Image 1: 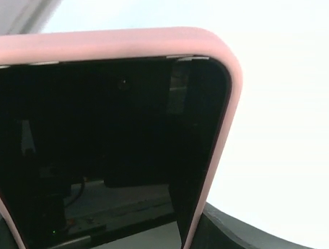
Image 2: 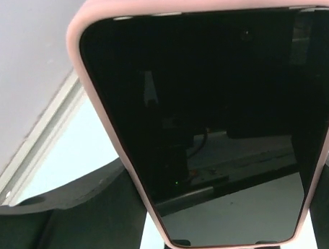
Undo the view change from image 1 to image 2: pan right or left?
Right.
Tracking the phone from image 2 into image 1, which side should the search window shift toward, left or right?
Left.
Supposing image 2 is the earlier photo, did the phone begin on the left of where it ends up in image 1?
No.
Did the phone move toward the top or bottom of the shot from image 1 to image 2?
Top.
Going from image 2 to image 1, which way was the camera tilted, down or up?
Up.
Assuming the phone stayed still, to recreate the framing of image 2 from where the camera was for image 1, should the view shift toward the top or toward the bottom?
Toward the bottom.
